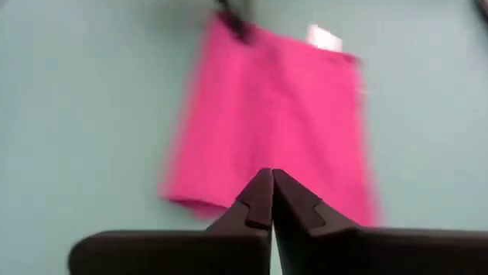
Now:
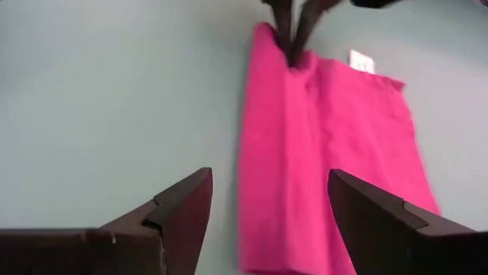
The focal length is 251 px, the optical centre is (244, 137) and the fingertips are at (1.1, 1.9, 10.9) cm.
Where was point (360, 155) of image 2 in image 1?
[298, 121]
